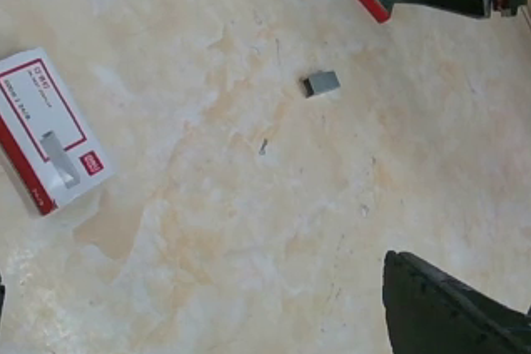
Need to know how long the small box at (x=25, y=102) is before moving on. Reply in plain English.
The longest measurement of the small box at (x=25, y=102) is around 6.8 cm.

Before I do anything, I need to know how wide the small box at (x=25, y=102) is. Reply in plain English.
The small box at (x=25, y=102) measures 3.9 cm across.

How far into the scene is the small box at (x=25, y=102), counting from the camera? Reply in plain English.
From the look of it, the small box at (x=25, y=102) is 28.5 cm from the camera.

